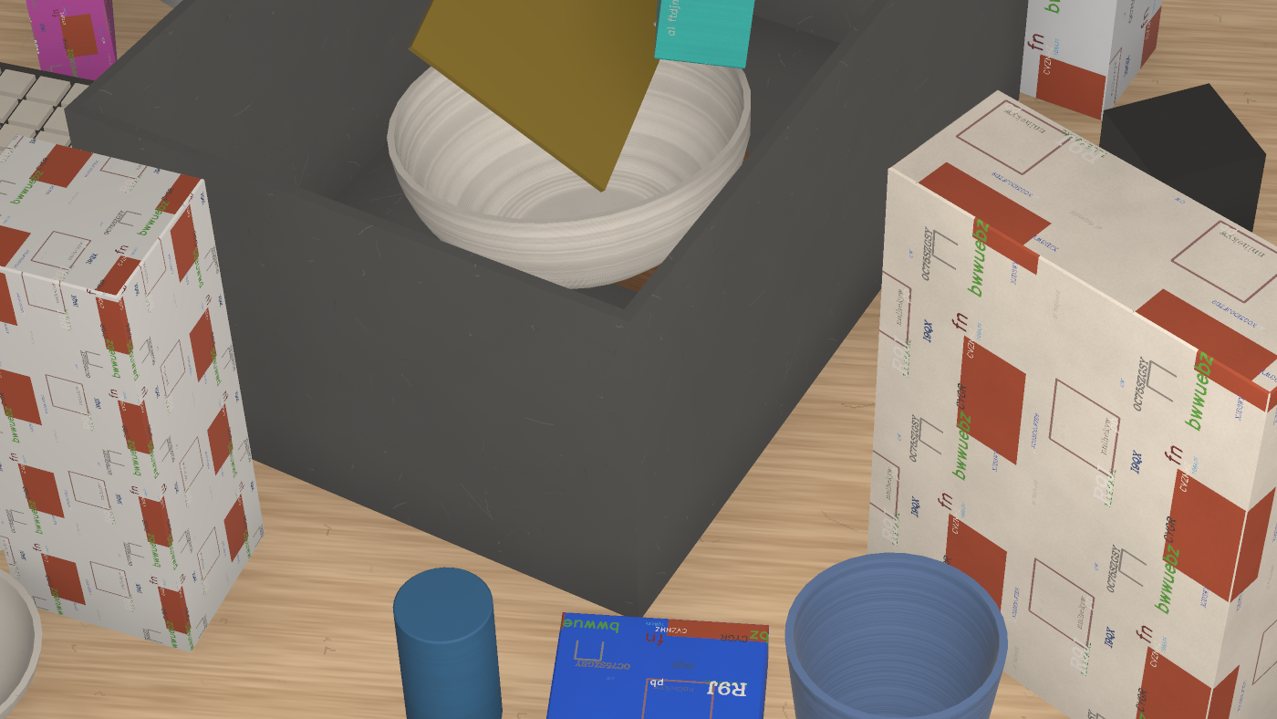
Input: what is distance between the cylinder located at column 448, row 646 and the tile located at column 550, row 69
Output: 0.274 m
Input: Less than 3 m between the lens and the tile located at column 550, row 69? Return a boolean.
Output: true
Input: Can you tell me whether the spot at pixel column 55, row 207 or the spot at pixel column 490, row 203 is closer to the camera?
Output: the spot at pixel column 55, row 207
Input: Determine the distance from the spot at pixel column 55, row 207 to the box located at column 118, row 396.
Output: 0.073 m
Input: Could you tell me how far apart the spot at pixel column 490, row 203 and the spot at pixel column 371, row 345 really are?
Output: 0.146 m
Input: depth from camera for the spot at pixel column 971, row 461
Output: 1.065 m
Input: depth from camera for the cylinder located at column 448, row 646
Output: 1.058 m
